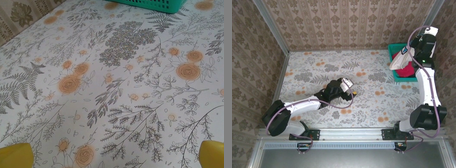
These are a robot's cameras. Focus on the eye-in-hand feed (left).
Give me the depth of the surface at <185, 118>. about 24.3 cm
What is the distance between the camera and the surface at <65, 82>? about 32.9 cm
The surface at <73, 99> further away than the surface at <125, 159>? yes
The surface at <213, 100> and the surface at <50, 53>: how much farther off is the second one? about 14.2 cm
how far away is the surface at <75, 0> from the camera in this shot about 54.1 cm
